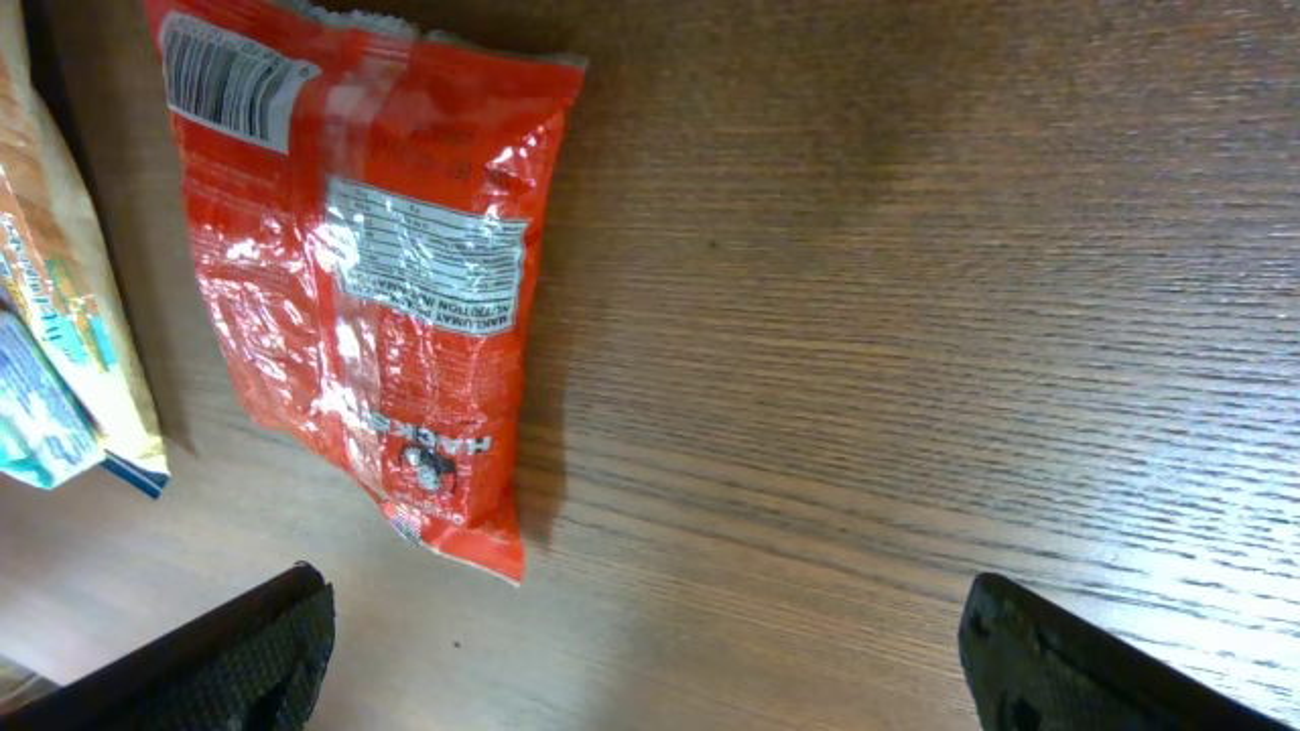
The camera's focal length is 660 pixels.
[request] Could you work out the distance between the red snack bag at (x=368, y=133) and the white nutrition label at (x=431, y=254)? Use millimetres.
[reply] 27
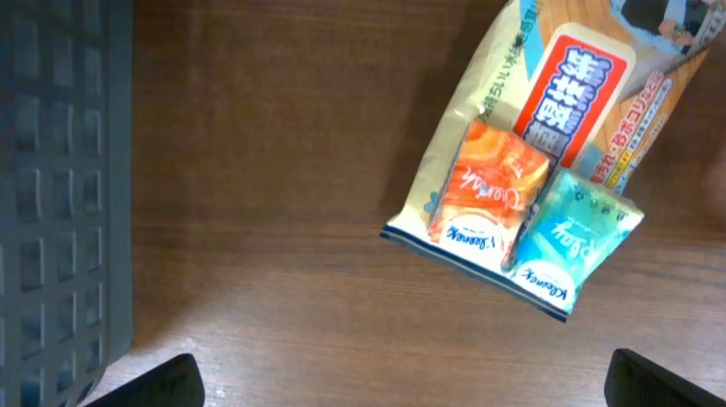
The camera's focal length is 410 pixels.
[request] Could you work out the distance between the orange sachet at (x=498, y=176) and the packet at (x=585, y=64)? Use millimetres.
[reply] 84
